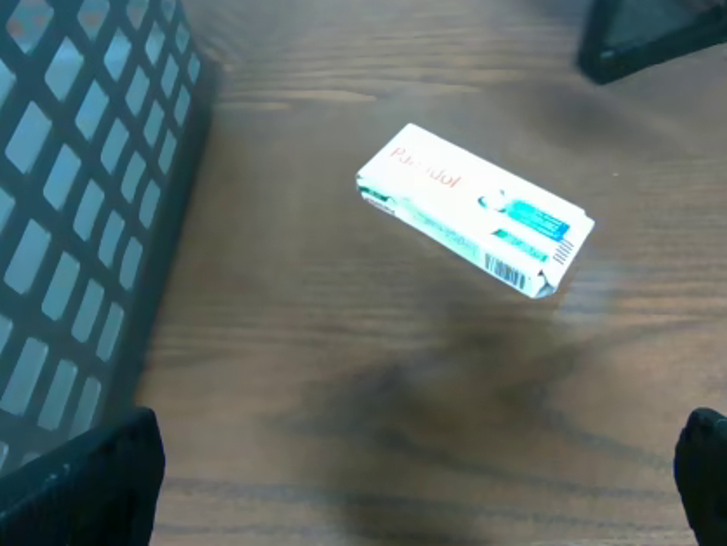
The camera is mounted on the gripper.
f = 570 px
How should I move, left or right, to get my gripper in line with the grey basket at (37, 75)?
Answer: left
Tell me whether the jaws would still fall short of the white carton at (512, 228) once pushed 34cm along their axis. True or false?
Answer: false
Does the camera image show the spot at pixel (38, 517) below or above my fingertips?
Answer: below
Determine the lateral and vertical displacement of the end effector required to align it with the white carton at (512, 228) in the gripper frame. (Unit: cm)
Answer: 4.9 right, 5.5 down
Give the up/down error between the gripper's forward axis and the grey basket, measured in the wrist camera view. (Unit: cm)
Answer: 3.6 up
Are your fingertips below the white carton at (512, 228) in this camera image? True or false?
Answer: true
